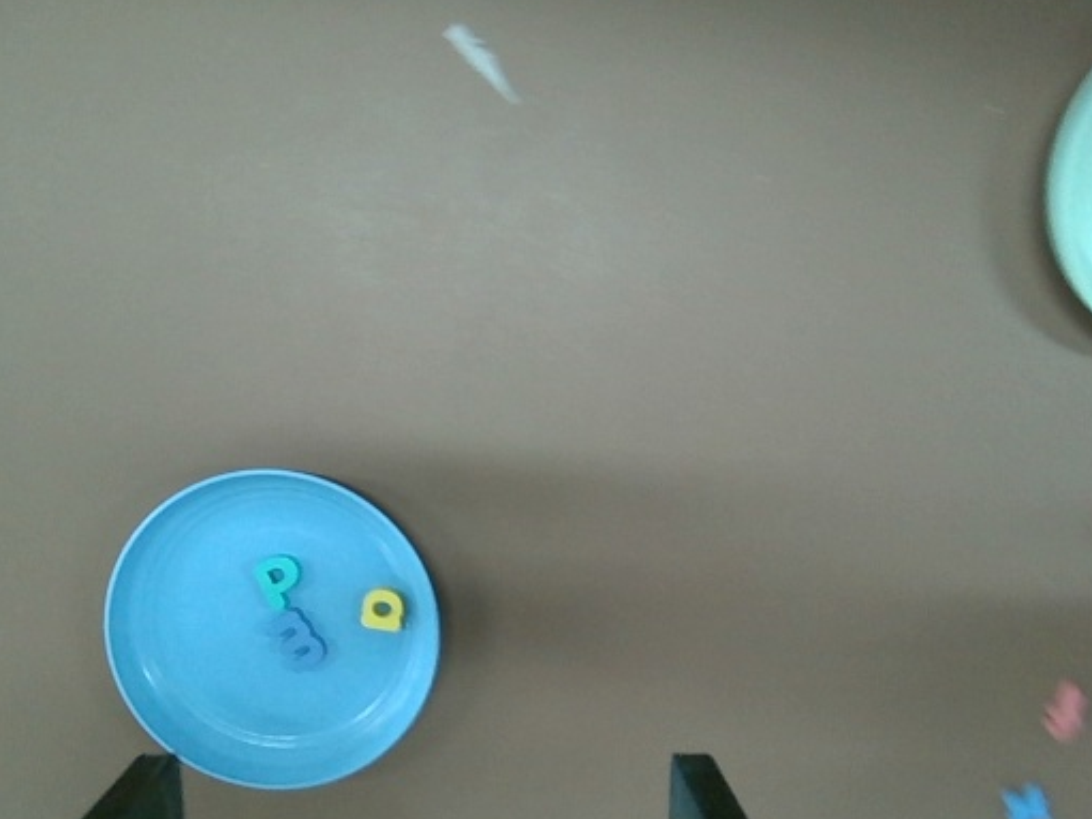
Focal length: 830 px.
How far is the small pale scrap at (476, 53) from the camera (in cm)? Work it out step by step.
Actual span ≈ 5.7 cm
Edge pixels: (448, 25), (521, 98)
Span in pixels = sqrt((521 - 448)^2 + (98 - 25)^2) = 103 px
Depth = focal length * actual span / span in pixels = 830 * 5.7 / 103 = 45.9 cm
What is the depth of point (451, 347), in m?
0.492
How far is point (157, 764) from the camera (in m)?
0.144
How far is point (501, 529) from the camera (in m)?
0.508
